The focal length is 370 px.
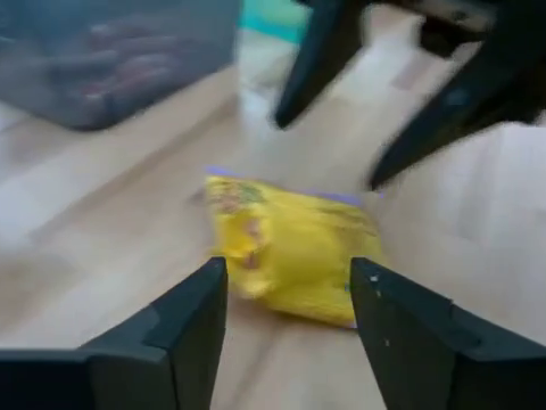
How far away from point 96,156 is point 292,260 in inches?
5.55

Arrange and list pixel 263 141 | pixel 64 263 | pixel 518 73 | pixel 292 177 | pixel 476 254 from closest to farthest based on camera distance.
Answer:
pixel 518 73 → pixel 64 263 → pixel 476 254 → pixel 292 177 → pixel 263 141

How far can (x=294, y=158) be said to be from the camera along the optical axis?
21.8 centimetres

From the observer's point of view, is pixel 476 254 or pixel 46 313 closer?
pixel 46 313

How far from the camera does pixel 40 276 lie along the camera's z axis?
14.3 cm

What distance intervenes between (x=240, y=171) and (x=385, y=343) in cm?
13.7

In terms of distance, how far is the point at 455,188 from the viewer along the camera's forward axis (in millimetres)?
207

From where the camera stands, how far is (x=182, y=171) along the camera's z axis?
201 mm

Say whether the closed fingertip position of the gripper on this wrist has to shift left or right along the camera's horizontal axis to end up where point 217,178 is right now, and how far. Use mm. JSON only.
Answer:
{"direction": "left", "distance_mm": 29}

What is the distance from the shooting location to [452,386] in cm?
6.1

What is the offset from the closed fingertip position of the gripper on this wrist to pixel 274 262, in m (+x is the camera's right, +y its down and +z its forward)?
(-0.005, 0.000, 0.018)

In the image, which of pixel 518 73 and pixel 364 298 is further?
pixel 518 73

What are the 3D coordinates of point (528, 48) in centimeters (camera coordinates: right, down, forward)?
(8.0, -4.9, 11.9)

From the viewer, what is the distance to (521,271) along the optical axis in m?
0.164

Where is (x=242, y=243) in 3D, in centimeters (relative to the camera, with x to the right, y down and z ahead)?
(-1.1, 1.4, 13.2)

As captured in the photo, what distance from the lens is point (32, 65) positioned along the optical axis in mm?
200

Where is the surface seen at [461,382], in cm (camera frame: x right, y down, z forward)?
(3.0, 2.8, 5.9)

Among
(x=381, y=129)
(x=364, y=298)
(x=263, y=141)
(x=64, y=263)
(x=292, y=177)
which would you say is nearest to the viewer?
(x=364, y=298)

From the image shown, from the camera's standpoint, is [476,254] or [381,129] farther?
[381,129]

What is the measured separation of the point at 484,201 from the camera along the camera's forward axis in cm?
19.9

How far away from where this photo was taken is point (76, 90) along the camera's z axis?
20.6 cm

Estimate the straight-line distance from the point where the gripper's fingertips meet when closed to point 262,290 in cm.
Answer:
2.1

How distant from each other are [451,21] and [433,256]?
101mm

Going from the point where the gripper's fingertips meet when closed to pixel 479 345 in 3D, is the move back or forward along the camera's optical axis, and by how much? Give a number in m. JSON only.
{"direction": "back", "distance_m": 0.050}

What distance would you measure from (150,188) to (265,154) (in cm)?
7.0

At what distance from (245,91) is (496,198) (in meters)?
0.184

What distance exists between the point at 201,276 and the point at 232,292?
5.7cm
